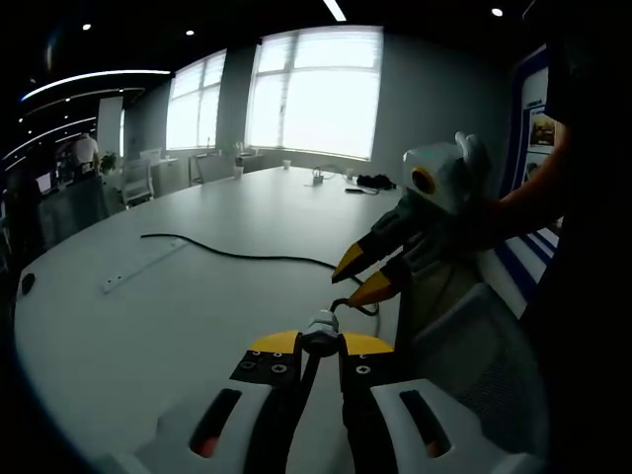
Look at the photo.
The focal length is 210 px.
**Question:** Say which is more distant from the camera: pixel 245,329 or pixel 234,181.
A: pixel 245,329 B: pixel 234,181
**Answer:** B: pixel 234,181

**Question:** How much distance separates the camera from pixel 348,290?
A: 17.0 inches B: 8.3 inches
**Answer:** A: 17.0 inches

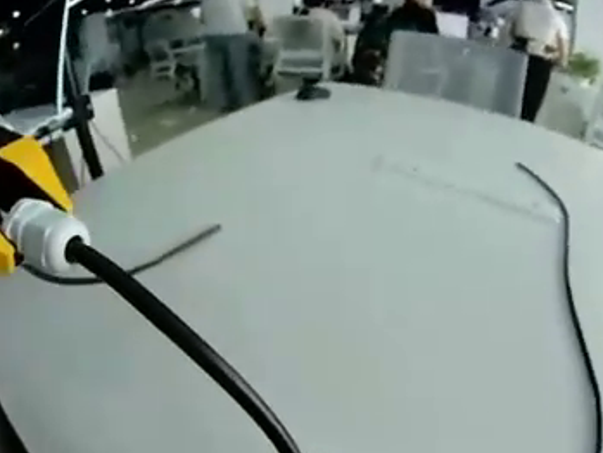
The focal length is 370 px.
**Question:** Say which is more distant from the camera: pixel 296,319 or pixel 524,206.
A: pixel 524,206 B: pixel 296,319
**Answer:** A: pixel 524,206

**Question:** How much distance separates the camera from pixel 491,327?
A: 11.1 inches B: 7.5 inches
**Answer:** A: 11.1 inches

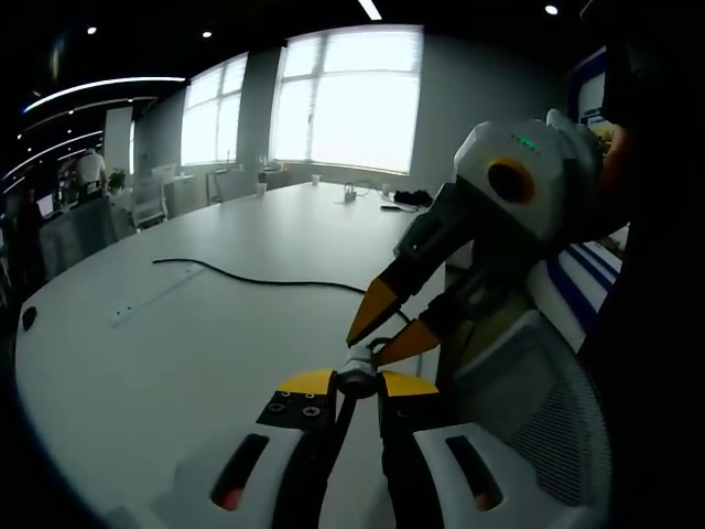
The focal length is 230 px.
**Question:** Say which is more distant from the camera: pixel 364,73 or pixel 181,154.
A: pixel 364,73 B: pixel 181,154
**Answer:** B: pixel 181,154

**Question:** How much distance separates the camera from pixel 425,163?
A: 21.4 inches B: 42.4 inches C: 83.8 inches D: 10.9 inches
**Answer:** C: 83.8 inches

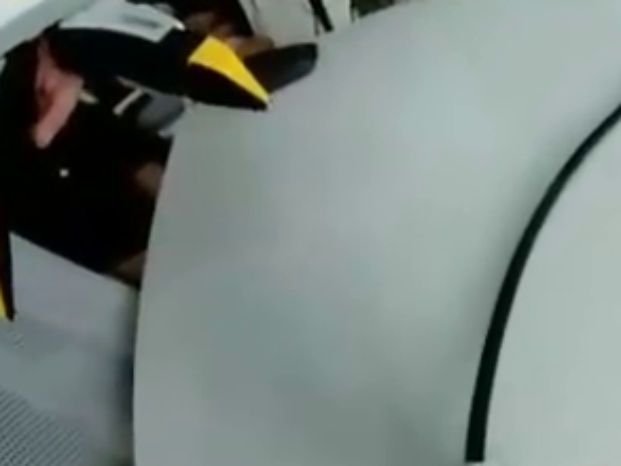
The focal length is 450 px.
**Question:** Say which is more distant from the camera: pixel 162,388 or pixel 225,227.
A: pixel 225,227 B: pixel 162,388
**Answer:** A: pixel 225,227

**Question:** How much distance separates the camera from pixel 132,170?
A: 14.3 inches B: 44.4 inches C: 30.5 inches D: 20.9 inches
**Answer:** C: 30.5 inches

